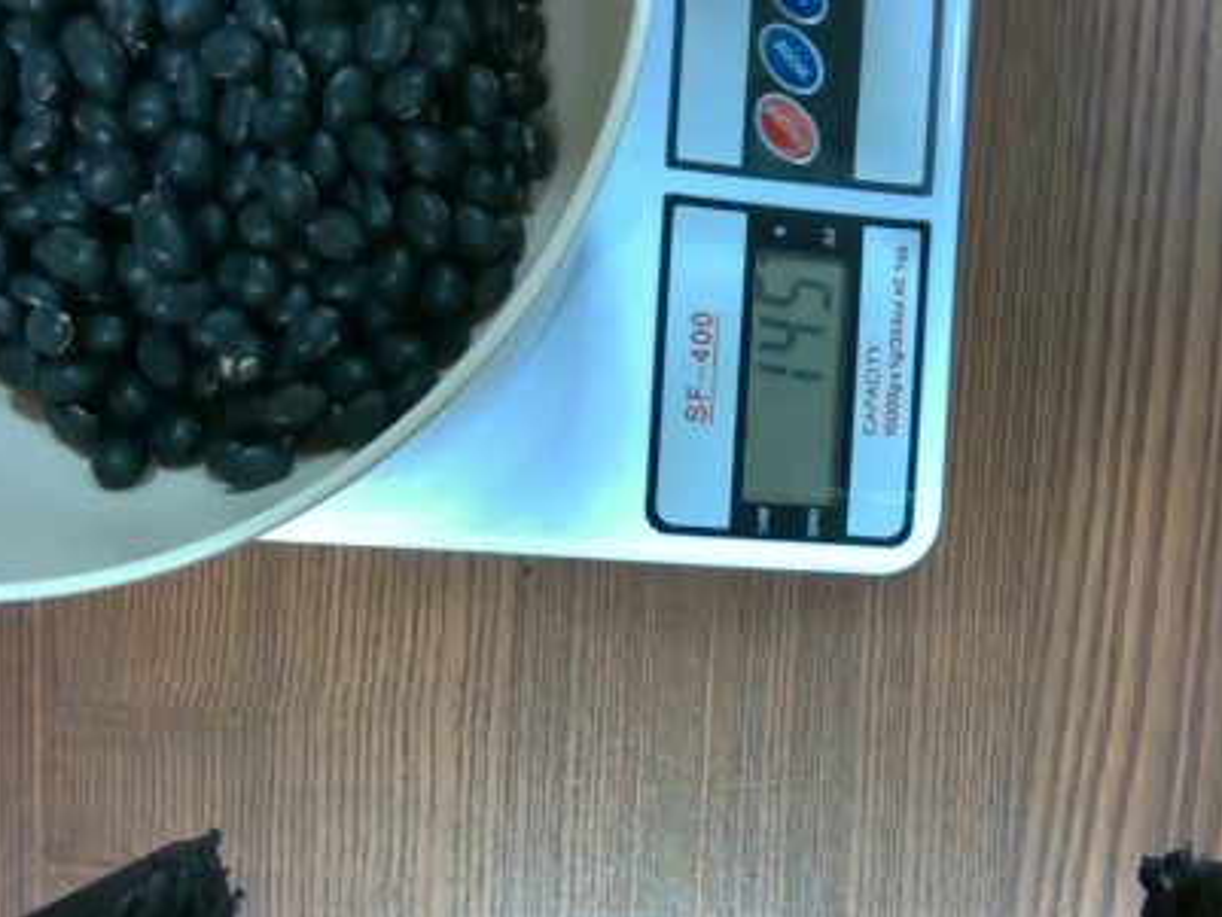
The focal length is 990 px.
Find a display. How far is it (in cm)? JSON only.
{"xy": [790, 461], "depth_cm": 20.2}
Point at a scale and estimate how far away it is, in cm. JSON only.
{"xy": [708, 431], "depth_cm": 19.9}
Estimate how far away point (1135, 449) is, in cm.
22.2
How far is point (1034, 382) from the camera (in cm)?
22.1
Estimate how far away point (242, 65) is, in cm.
15.7
